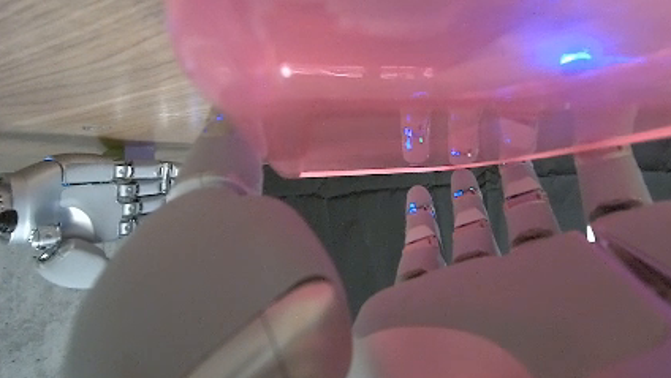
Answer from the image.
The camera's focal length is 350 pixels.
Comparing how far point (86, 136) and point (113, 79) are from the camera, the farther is point (86, 136).
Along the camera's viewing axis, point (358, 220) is 33.8 inches out.
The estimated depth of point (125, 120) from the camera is 13.0 inches.
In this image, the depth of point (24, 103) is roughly 10.4 inches.
